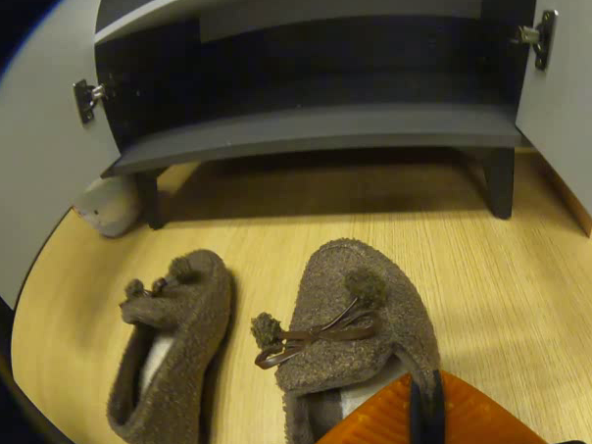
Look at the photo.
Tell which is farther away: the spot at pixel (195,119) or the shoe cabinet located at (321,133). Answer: The spot at pixel (195,119)
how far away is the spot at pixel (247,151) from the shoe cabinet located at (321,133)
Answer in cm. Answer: Around 8.2 centimeters
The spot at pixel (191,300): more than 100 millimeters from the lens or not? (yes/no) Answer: Yes
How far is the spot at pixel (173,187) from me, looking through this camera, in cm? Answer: Around 50.4 centimeters
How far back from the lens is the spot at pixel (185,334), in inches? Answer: Around 8.4 inches
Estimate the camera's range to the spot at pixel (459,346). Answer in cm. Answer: Around 20.2 centimeters
